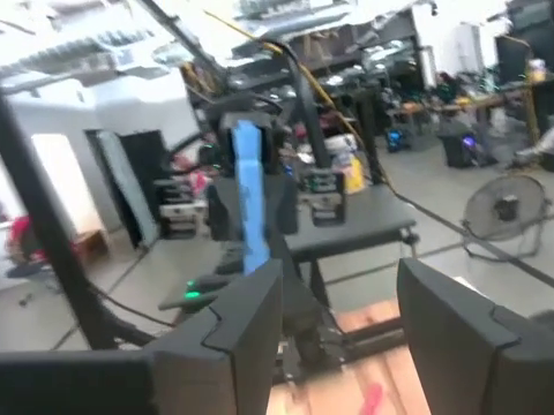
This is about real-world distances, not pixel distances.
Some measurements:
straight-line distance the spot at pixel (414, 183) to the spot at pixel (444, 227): 162.4 cm
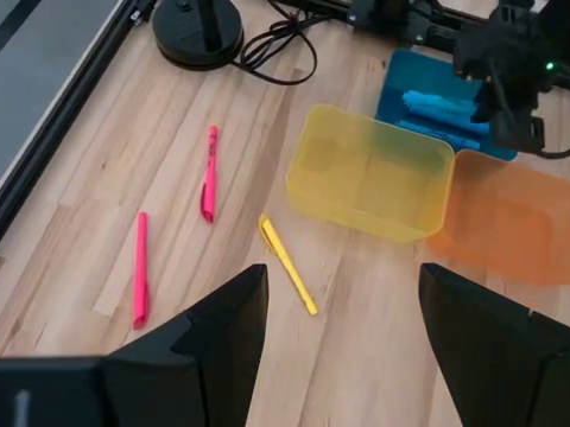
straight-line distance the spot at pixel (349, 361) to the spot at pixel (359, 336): 3.0 cm
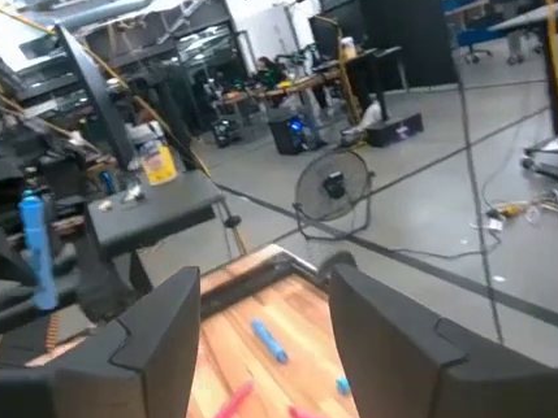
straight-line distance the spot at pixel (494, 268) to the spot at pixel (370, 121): 301.2 cm
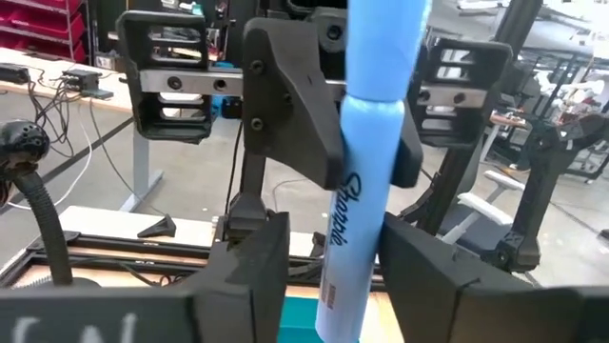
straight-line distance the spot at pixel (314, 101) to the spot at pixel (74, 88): 197.9 cm
